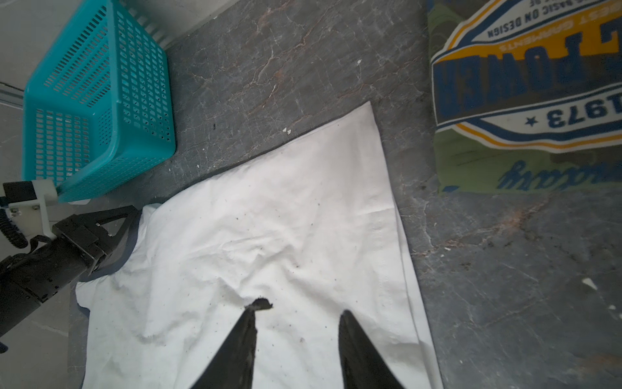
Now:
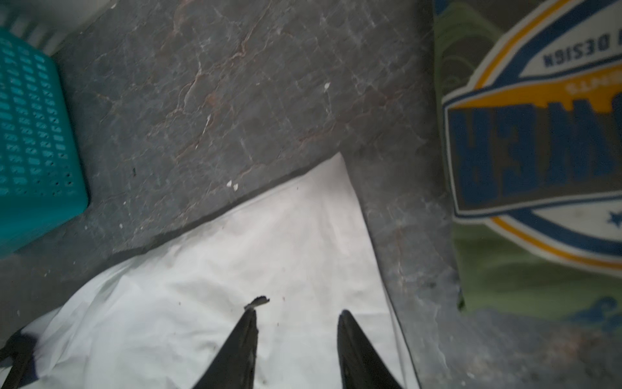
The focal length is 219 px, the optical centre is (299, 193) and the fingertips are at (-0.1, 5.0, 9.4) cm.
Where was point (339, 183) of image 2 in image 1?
[367, 120]
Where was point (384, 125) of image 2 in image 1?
[395, 84]
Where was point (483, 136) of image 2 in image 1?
[451, 76]
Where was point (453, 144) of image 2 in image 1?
[435, 83]
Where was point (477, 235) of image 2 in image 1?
[447, 137]
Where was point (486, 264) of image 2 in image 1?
[452, 152]
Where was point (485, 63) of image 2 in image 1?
[453, 35]
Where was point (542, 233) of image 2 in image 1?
[486, 131]
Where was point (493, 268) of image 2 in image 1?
[456, 154]
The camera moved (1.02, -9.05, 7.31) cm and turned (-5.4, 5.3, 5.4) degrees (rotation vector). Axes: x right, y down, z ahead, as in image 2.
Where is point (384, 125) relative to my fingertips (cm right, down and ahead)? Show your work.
In image 1: (395, 84)
Lens distortion: small, but non-square pixels can throw off triangulation
Depth ≈ 14.6 cm
Right of the camera ≈ 5.7 cm
Down from the camera ≈ -4.3 cm
Offset = (right, down, depth) − fingertips = (5.7, -4.3, 14.6) − (-0.1, 5.0, 9.4) = (5.8, -9.3, 5.2) cm
Would the fingertips close on that exact spot? no
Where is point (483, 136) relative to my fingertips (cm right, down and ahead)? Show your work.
In image 1: (451, 76)
Lens distortion: small, but non-square pixels can throw off triangulation
Depth ≈ 10.4 cm
Right of the camera ≈ 8.8 cm
Down from the camera ≈ -2.5 cm
Offset = (right, down, depth) − fingertips = (8.8, -2.5, 10.4) − (-0.1, 5.0, 9.4) = (8.9, -7.5, 1.0) cm
Would the fingertips close on that exact spot? no
